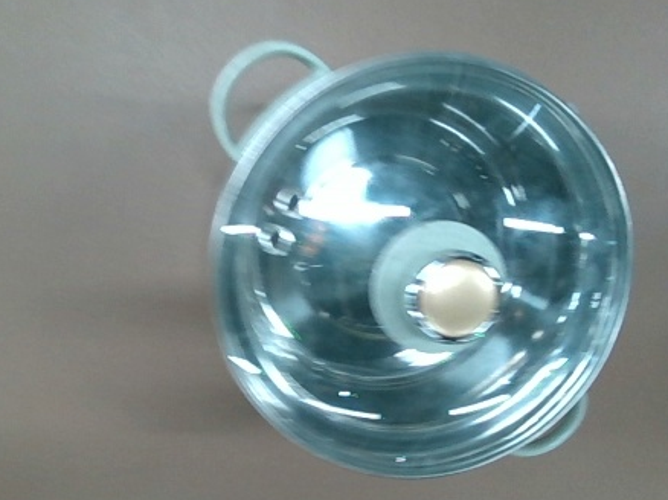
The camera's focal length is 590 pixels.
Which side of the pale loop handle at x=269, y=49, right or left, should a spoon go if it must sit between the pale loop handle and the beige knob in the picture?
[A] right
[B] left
[A]

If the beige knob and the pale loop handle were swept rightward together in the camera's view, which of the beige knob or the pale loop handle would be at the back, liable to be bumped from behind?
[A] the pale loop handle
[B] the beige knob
[A]

